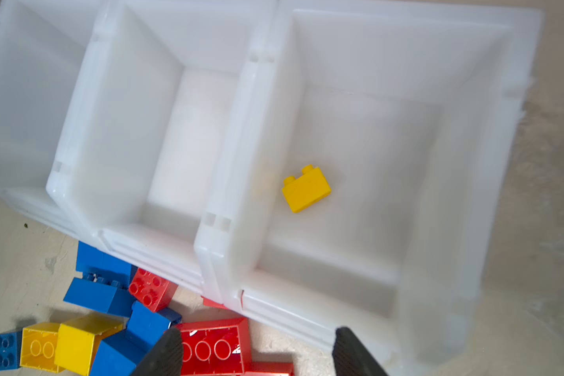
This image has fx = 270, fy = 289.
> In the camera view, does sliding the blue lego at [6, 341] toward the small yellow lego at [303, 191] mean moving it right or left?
Right.
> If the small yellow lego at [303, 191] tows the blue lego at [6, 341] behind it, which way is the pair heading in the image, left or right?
Right.
